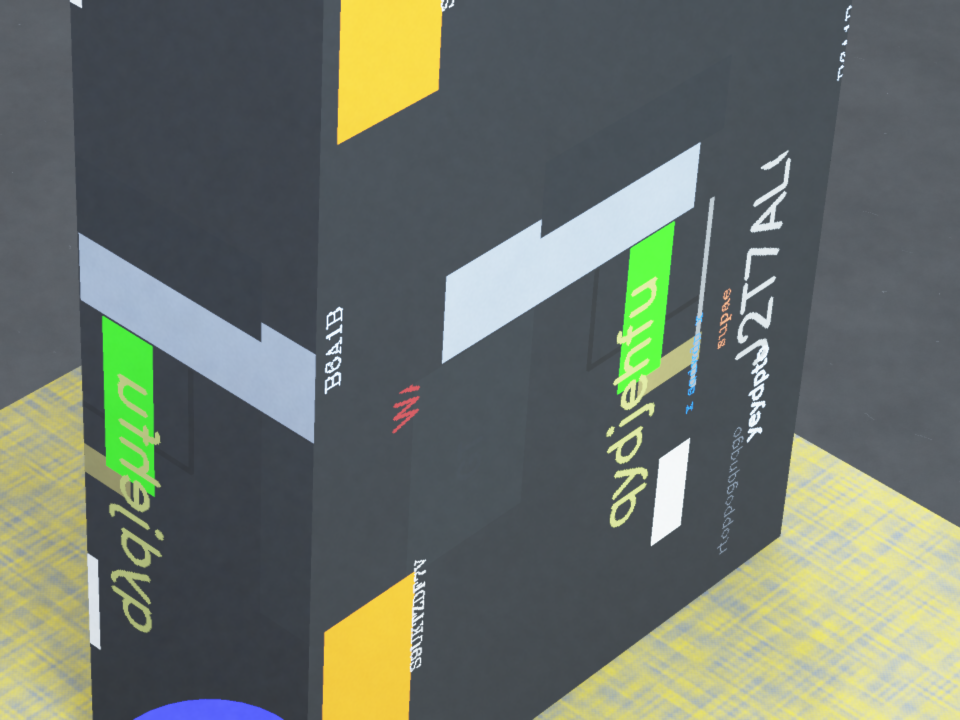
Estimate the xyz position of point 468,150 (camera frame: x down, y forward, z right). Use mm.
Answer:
(-36, 558, -2)

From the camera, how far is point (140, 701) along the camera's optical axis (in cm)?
63.8

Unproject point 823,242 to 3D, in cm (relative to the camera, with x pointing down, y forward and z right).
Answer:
(-8.3, 231.8, 24.3)

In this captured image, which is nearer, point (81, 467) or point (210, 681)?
point (210, 681)

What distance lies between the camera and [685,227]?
0.626 metres

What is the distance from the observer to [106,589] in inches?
24.74

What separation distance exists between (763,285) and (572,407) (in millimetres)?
59

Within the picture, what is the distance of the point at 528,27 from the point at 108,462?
0.121 meters

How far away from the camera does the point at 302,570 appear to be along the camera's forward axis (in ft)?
1.903

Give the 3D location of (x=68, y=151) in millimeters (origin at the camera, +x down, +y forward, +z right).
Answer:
(-151, 2364, -297)

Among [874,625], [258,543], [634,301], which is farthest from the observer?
[874,625]

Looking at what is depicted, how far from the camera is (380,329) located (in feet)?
1.842

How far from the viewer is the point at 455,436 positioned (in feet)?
1.954

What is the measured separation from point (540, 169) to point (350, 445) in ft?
0.195

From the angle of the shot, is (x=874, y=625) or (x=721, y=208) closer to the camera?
(x=721, y=208)

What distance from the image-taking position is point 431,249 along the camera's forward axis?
56.2 cm

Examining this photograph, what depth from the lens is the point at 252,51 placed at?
0.526 metres

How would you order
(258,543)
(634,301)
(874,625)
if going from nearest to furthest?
(258,543)
(634,301)
(874,625)

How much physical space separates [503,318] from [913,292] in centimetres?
171.0

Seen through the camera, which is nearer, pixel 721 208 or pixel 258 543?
pixel 258 543

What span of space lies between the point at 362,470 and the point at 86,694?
0.119 metres

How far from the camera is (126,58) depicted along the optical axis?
1.806 feet

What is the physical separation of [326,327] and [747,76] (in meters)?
0.114
